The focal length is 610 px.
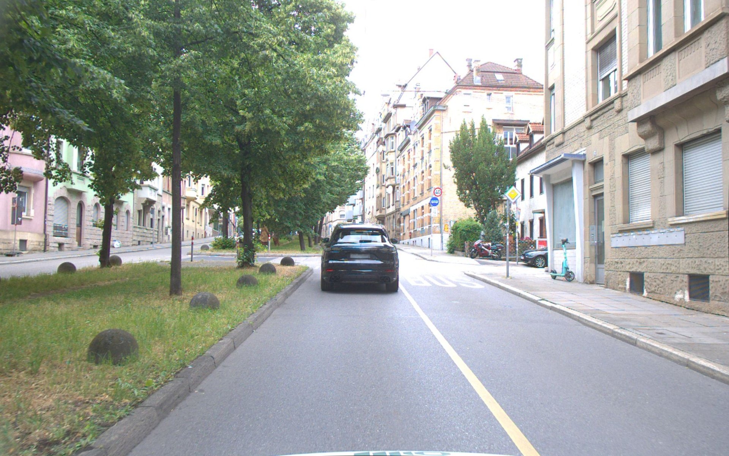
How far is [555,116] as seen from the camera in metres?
21.4

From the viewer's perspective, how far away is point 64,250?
3810 cm

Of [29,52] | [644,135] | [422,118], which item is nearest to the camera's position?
[29,52]

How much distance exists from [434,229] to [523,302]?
130 feet

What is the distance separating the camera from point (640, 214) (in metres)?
15.1

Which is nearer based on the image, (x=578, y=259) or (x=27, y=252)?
(x=578, y=259)

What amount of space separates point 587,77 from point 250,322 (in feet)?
43.0

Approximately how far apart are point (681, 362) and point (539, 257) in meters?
26.7

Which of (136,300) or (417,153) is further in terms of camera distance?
(417,153)

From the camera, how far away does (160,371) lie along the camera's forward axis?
5.76 meters

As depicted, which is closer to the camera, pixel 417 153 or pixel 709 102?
pixel 709 102

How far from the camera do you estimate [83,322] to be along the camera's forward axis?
8.24 meters

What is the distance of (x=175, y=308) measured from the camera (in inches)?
395

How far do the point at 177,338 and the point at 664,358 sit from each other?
6.15 m

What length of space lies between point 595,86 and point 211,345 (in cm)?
1396

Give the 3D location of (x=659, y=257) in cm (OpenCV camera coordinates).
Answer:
(650, 72, 1378)

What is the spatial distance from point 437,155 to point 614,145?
123 feet

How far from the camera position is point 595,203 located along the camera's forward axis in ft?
57.1

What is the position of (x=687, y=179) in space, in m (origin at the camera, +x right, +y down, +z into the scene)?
(6.68, -0.89, 12.95)

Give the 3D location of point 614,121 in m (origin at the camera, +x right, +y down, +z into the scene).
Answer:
(6.44, -2.60, 16.21)

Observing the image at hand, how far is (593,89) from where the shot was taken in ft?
57.9

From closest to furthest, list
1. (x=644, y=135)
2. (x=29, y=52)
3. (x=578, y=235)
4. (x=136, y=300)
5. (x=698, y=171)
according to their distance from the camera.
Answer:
(x=29, y=52)
(x=136, y=300)
(x=698, y=171)
(x=644, y=135)
(x=578, y=235)

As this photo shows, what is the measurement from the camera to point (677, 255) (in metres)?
13.0
